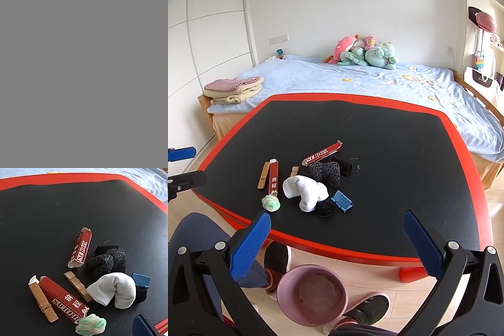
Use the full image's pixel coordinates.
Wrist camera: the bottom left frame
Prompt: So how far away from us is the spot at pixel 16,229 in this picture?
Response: 34.7 cm

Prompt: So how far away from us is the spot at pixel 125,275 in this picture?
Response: 25.9 cm

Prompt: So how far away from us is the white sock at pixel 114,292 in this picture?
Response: 25.6 cm

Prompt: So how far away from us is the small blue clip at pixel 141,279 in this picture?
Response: 30.3 cm

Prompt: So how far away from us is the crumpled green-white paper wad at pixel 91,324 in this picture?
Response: 22.1 cm

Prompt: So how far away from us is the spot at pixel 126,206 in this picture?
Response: 49.6 cm

